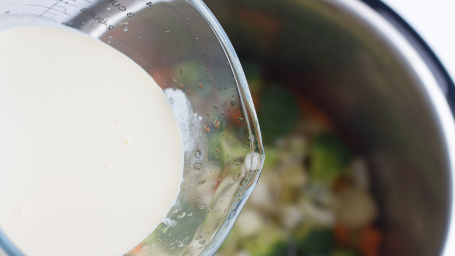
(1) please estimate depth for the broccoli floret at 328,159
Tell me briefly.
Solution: The broccoli floret at 328,159 appears at a camera distance of 0.376 metres.
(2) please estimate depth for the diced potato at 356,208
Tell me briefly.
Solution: The diced potato at 356,208 appears at a camera distance of 0.377 metres.
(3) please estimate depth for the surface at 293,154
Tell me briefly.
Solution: The surface at 293,154 appears at a camera distance of 0.383 metres.
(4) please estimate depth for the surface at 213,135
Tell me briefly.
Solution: The surface at 213,135 appears at a camera distance of 0.264 metres.
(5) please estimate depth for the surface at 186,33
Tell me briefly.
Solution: The surface at 186,33 appears at a camera distance of 0.262 metres.
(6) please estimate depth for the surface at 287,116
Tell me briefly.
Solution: The surface at 287,116 appears at a camera distance of 0.387 metres.
